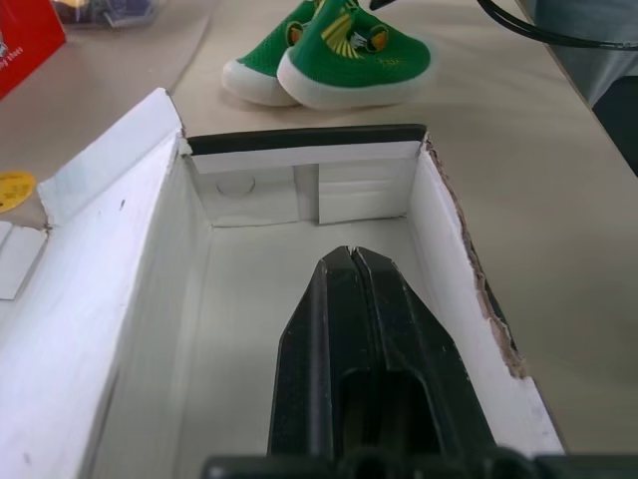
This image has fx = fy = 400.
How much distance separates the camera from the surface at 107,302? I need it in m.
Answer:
0.11 m
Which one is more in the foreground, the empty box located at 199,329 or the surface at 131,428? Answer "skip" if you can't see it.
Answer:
The surface at 131,428
